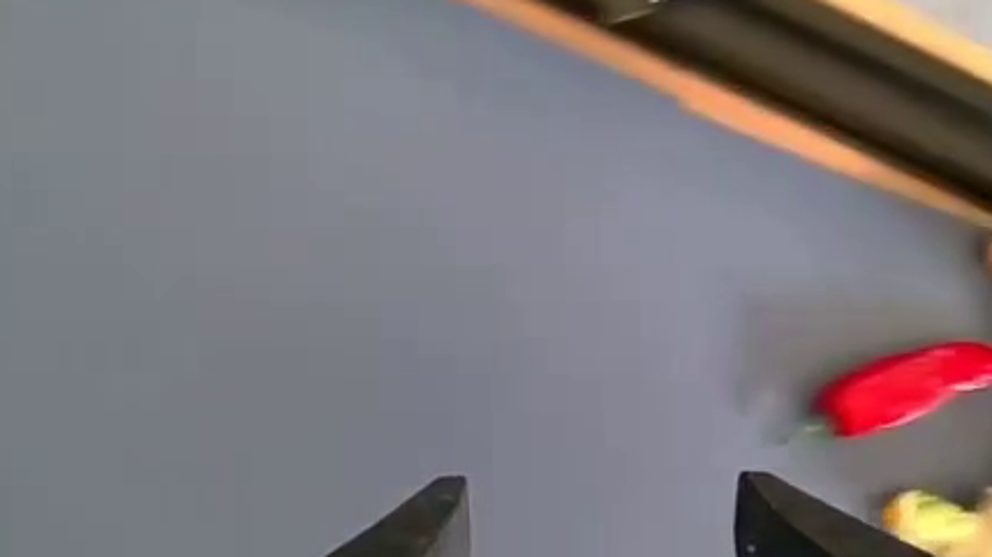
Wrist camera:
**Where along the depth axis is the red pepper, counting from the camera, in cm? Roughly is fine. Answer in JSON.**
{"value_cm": 18}

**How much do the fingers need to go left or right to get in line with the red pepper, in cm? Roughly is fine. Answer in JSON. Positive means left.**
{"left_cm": -8}

